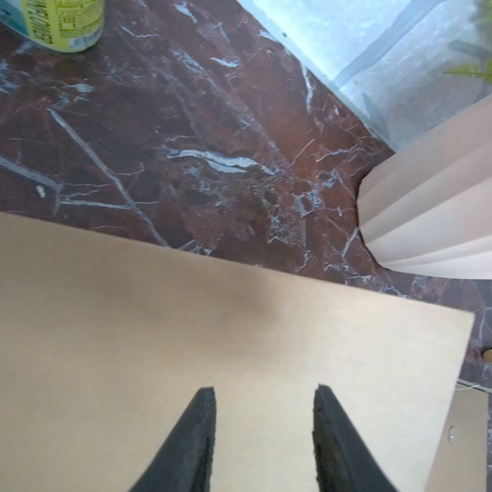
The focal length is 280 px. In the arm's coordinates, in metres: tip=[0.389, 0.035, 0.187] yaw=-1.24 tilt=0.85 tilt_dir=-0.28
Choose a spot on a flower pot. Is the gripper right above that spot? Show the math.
Flower pot: pixel (441, 212)
Going straight down, the gripper lands at: (226, 380)
Error right in the picture ≈ 0.246 m
Error up in the picture ≈ 0.115 m
Picture right, in the arm's axes = (cos(yaw), sin(yaw)) = (cos(-1.24), sin(-1.24)) = (0.325, -0.946)
Picture up, in the arm's axes = (-sin(yaw), cos(yaw)) = (0.946, 0.325)
Move = error right × picture right + error up × picture up = 0.246 × (0.325, -0.946) + 0.115 × (0.946, 0.325) = (0.189, -0.195) m
New position = tip + move = (0.389, 0.035) + (0.189, -0.195) = (0.578, -0.160) m
Length of the move = √(0.189² + (-0.195)²) = 0.272 m
Lined up (within 0.02 m)? 0.272 ≥ 0.02, so no
